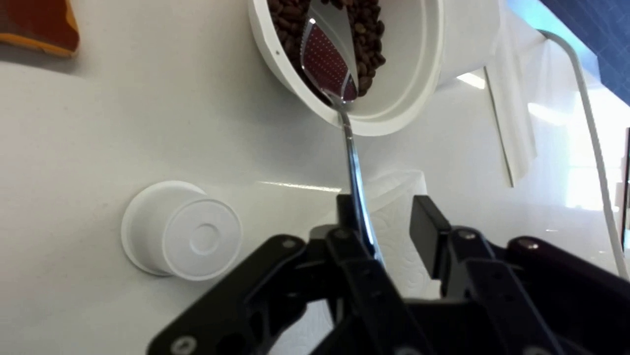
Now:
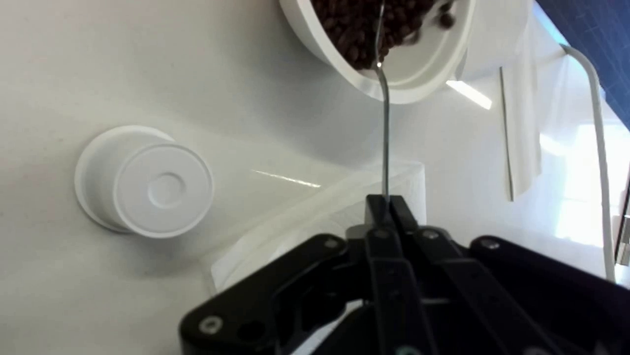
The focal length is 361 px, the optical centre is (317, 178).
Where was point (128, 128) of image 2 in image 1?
[159, 185]
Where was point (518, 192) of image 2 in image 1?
[517, 178]
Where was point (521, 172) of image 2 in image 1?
[518, 158]
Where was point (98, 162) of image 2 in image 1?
[141, 221]
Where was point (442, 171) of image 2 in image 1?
[441, 171]
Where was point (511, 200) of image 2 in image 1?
[511, 186]
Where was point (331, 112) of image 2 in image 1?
[332, 136]
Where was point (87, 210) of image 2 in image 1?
[134, 260]
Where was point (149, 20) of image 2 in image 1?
[165, 88]
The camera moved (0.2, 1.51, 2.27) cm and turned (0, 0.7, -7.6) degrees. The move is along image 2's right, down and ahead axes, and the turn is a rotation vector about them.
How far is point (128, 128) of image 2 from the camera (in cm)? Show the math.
In image 1: (159, 185)
Lens distortion: small
With the camera's turn undone = (159, 185) rotated by (0, -0.7, 7.6) degrees = (154, 164)
Disparity in y = 164 - 128 = 36 px
Pixels from centre = 164 - 178 = -14 px
Depth = (focal length · move down - pixels from centre · move ahead) / disparity = (361 · 1.51 - (-14) · 2.27) / 36 = (545.11 - (-31.78)) / 36 = 576.89 / 36 = 16.0 cm
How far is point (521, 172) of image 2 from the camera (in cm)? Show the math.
In image 1: (518, 158)
Lens distortion: small
With the camera's turn undone = (518, 158) rotated by (0, -0.7, 7.6) degrees = (513, 184)
Disparity in y = 184 - 172 = 12 px
Pixels from centre = 184 - 178 = 6 px
Depth = (focal length · move down - pixels from centre · move ahead) / disparity = (361 · 1.51 - 6 · 2.27) / 12 = (545.11 - 13.62) / 12 = 531.49 / 12 = 44.3 cm
